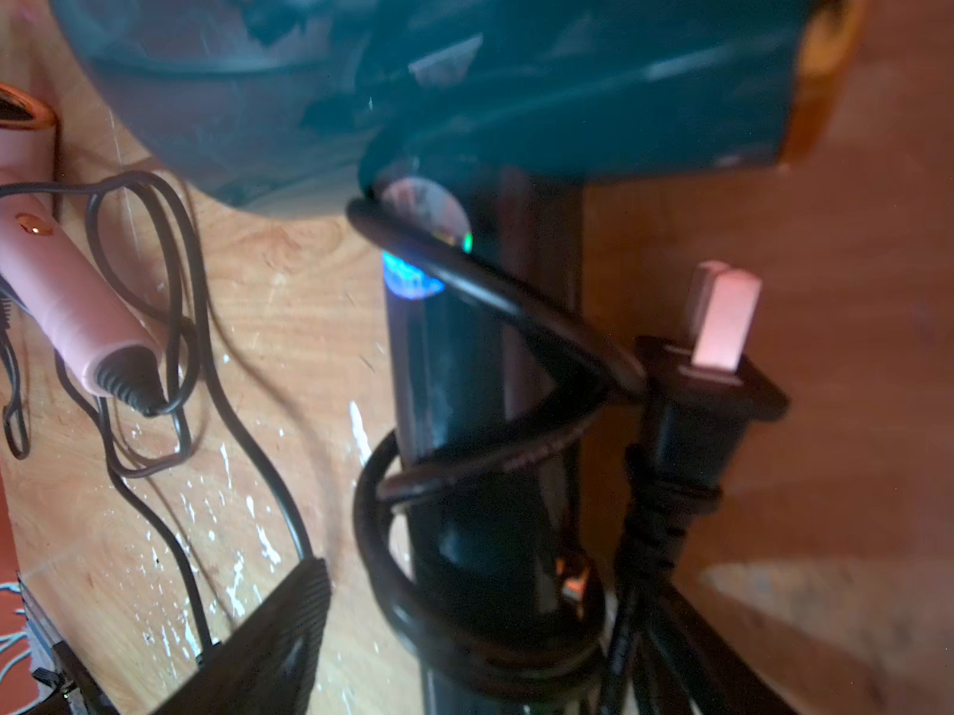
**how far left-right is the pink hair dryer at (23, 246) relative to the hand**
left by 9.3 inches

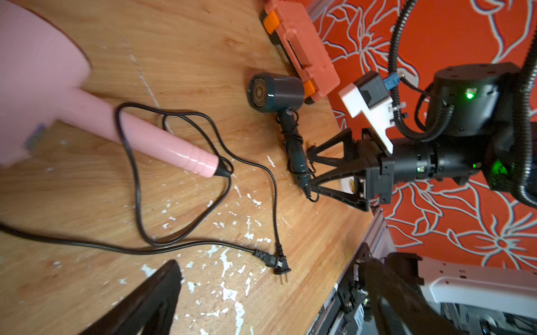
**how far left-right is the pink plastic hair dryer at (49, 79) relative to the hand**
left by 7.0 inches

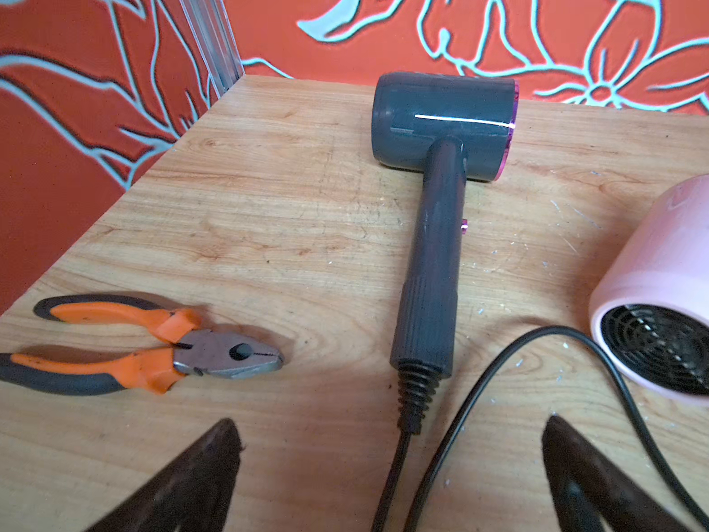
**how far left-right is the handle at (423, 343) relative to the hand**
right by 0.7 inches

